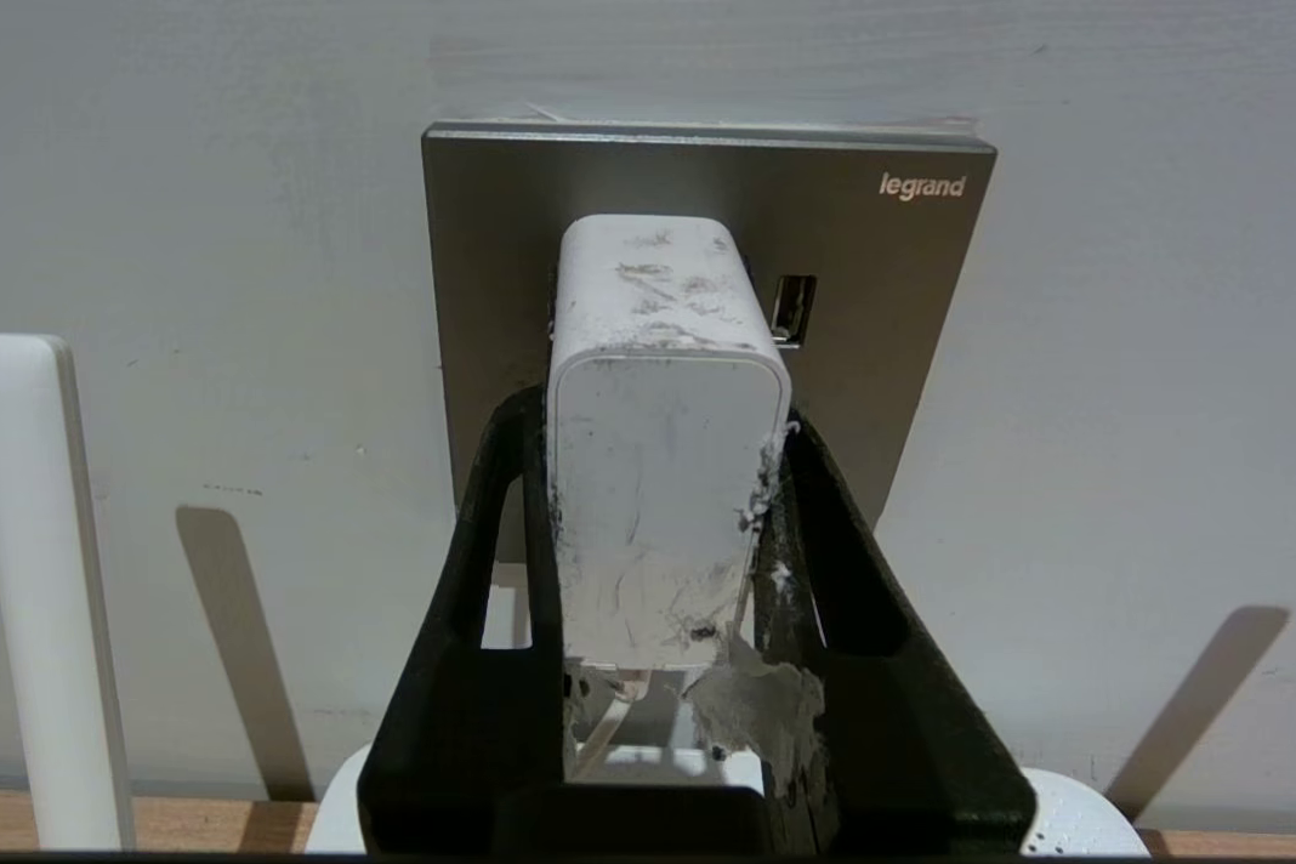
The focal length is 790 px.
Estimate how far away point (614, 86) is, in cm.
12.7
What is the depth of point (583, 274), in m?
0.111
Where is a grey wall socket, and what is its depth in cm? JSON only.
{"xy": [892, 303], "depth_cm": 13.4}
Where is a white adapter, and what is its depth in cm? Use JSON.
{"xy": [665, 484], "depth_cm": 10.3}
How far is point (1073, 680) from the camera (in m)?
0.202
